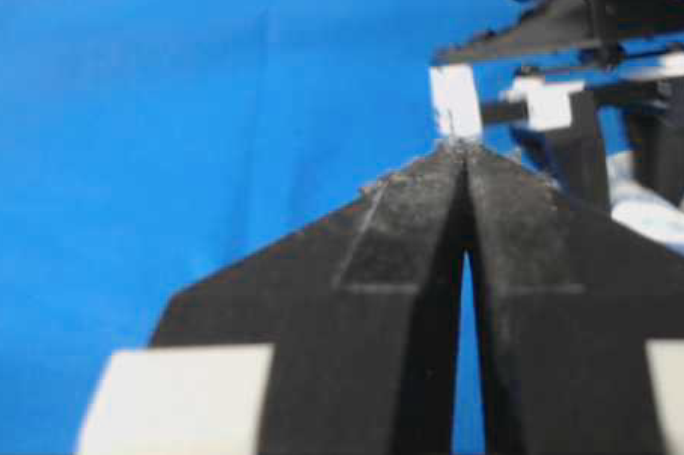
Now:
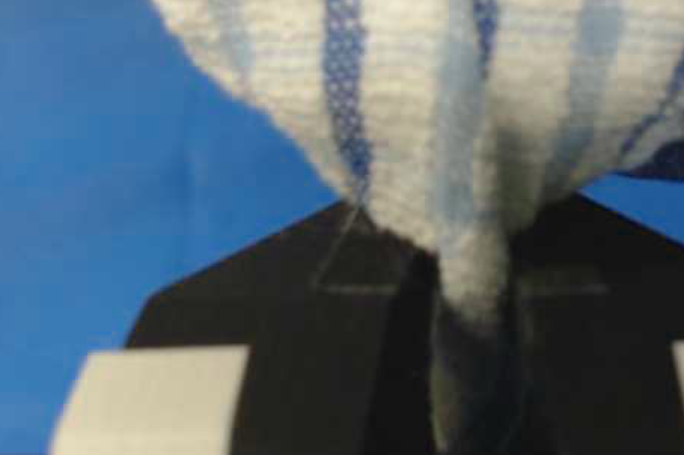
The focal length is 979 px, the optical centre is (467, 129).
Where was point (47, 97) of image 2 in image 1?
out of view
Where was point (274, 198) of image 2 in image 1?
[337, 55]
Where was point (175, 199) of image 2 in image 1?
[251, 47]
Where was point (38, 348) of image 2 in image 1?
[130, 142]
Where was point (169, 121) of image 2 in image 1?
out of view
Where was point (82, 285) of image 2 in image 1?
[168, 101]
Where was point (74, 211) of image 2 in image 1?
[164, 46]
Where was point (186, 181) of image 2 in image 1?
[261, 35]
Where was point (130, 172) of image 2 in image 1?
[213, 23]
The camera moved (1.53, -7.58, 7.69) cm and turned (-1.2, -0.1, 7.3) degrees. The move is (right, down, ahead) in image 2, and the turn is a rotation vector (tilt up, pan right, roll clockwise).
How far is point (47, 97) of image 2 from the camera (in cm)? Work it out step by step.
Same point in image 1: out of view, so can't triangulate
Depth by eye ≈ 53.8 cm
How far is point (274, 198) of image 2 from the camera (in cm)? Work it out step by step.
Same point in image 1: (337, 55)
Lens distortion: small
Without the rotation = (337, 55) rotated by (1.2, 0.1, -7.3) degrees = (329, 51)
Parallax in y = 51 - 198 = -147 px
Pixels from centre = 51 - 129 = -78 px
Depth = (focal length * move down - pixels from centre * move ahead) / parallax = (979 * (-7.58) - (-78) * 7.69) / (-147) = (-7420.82 - (-599.82)) / (-147) = -6821 / (-147) = 46.4 cm
